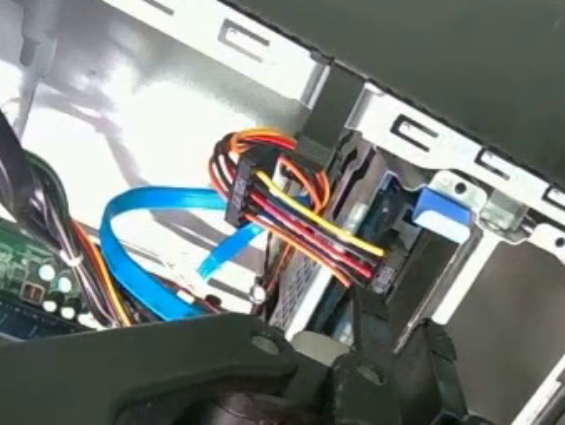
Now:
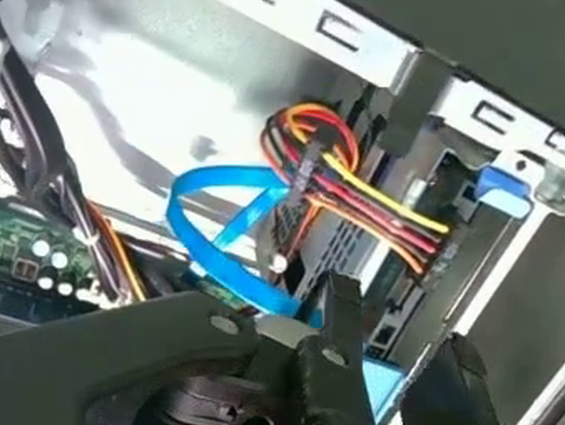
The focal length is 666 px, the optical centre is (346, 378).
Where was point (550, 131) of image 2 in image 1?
[480, 149]
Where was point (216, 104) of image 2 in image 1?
hidden
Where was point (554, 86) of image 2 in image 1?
[474, 100]
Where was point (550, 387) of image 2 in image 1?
out of view
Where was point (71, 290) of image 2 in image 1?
[73, 314]
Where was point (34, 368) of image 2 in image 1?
on the gripper
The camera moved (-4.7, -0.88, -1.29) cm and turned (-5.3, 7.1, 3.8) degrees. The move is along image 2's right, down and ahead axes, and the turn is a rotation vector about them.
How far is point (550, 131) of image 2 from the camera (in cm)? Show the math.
In image 1: (480, 149)
Lens distortion: small
Without the rotation = (480, 149) rotated by (5.3, -7.1, -3.8) degrees = (381, 76)
Disparity in x = 381 − 550 = -169 px
Pixels from centre = 381 − 346 = 35 px
Depth = (focal length × move right − pixels from centre × move ahead) ÷ disparity = (666 × (-4.7) − 35 × (-1.29)) ÷ (-169) = (-3130.2 − (-45.15)) ÷ (-169) = -3085.05 ÷ (-169) = 18.3 cm
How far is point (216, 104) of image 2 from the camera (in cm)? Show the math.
In image 1: hidden, so can't triangulate
Depth ≈ 31.9 cm
